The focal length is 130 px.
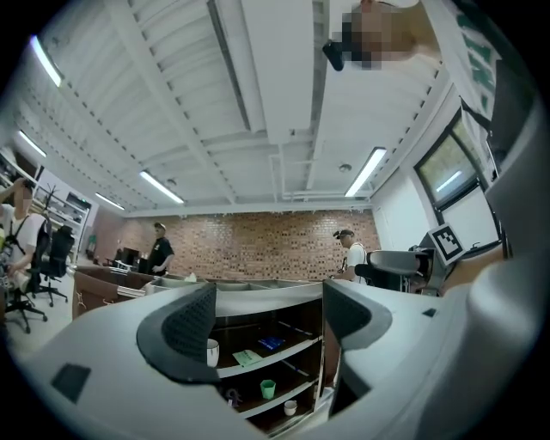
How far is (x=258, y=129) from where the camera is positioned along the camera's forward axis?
52.71 inches

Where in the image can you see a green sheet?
(247,357)

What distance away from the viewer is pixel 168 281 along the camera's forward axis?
0.45m

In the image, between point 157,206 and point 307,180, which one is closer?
point 307,180

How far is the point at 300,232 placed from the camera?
289.7cm

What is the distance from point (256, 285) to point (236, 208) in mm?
2866

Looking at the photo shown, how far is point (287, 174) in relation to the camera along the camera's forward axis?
254.9 centimetres

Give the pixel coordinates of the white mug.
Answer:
(211, 352)

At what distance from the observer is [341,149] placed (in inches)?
74.23

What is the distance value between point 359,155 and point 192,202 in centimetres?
431.4

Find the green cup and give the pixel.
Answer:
[268,389]

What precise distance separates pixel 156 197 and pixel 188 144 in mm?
2891

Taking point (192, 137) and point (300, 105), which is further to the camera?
point (192, 137)

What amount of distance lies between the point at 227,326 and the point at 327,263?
2417mm

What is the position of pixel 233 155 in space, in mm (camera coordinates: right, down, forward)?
(-706, -1096, 2103)

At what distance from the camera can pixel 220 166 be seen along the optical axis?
2.33 m

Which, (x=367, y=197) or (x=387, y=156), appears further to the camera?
(x=367, y=197)

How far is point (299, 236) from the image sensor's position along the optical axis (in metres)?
2.86

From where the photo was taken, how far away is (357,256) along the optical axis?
129.9 cm

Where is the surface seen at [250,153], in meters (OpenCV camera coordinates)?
(-0.391, -1.104, 2.057)
